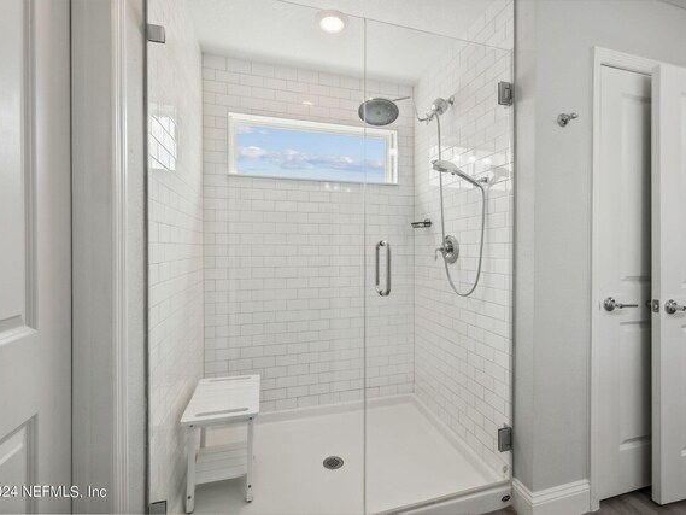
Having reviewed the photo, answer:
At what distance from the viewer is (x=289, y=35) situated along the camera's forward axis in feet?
5.59

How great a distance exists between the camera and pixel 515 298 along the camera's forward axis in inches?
62.6

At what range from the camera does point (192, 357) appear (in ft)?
5.33

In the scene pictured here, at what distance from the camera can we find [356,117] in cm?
176

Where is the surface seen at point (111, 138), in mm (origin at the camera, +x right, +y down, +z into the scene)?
(-696, -361, 1042)

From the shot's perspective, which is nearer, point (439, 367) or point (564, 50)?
point (564, 50)

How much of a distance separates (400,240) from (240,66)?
1.20m

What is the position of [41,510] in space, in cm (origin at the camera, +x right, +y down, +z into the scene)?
(-80, 68, 93)

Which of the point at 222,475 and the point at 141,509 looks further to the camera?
the point at 222,475

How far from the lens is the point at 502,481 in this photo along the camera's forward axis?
158cm

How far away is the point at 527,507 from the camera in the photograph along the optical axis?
1.49 m

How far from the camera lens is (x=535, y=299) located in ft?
4.84

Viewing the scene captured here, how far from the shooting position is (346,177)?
1.81 metres

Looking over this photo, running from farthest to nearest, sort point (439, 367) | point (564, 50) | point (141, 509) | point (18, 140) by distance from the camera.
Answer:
point (439, 367)
point (564, 50)
point (141, 509)
point (18, 140)

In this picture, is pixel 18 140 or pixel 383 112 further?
pixel 383 112

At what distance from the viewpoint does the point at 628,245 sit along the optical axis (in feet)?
5.24

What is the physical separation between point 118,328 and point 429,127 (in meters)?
1.67

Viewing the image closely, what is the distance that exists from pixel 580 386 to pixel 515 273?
614 millimetres

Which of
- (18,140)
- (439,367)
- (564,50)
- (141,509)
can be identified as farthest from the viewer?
(439,367)

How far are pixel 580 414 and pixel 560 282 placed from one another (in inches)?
25.3

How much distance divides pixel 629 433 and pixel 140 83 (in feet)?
8.75

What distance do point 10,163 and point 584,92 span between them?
6.94 ft

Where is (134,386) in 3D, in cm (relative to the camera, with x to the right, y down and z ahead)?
(-70, 43, 115)
